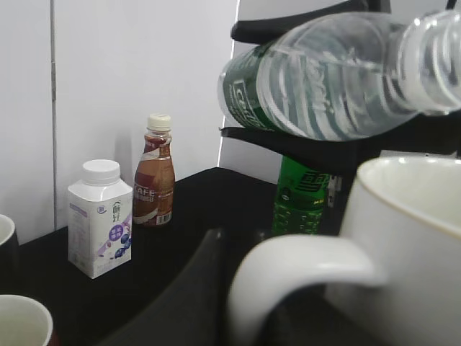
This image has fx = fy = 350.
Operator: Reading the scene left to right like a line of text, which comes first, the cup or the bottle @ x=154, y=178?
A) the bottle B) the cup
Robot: B) the cup
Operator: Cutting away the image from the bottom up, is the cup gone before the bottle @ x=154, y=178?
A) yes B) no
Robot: A) yes
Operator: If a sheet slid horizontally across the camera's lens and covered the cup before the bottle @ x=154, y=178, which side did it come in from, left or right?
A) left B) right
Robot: A) left
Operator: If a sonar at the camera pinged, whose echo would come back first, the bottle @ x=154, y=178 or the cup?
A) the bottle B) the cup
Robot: B) the cup
